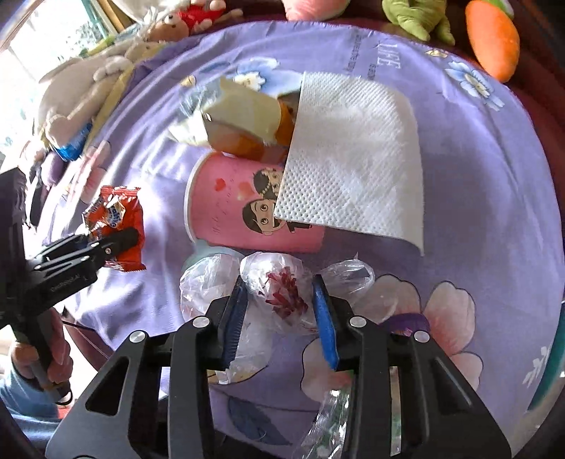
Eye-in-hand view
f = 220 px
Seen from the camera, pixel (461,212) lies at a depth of 147 mm.
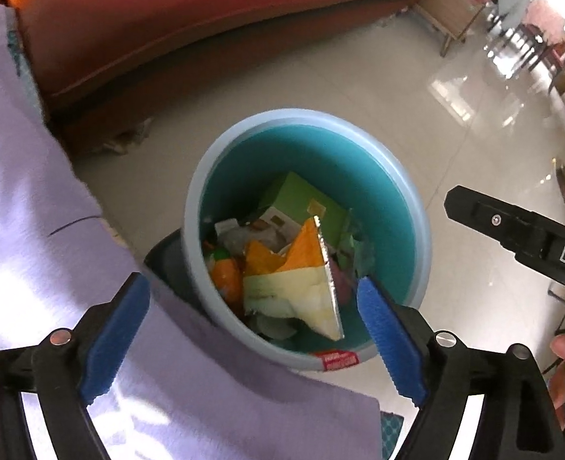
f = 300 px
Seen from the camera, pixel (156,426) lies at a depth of 110 mm.
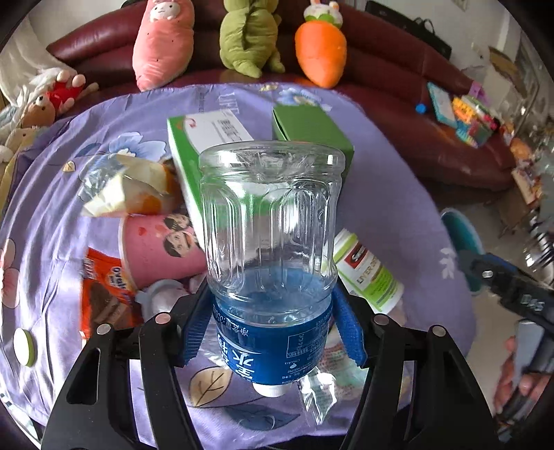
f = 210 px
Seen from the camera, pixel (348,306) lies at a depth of 84 mm.
